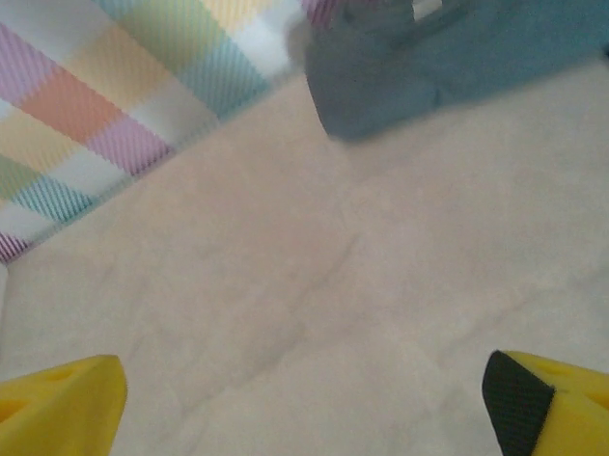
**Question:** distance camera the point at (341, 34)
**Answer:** It's roughly 15.0 inches from the lens.

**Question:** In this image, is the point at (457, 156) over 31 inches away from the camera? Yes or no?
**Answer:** no

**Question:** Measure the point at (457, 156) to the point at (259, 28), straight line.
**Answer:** 11.0 inches

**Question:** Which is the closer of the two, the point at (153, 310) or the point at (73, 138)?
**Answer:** The point at (153, 310) is in front.

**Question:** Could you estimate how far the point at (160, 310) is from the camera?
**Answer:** The depth is 16.9 inches.

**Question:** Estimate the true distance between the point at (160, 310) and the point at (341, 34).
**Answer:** Approximately 14.0 inches.

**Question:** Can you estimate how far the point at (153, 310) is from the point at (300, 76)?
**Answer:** Roughly 13.0 inches.

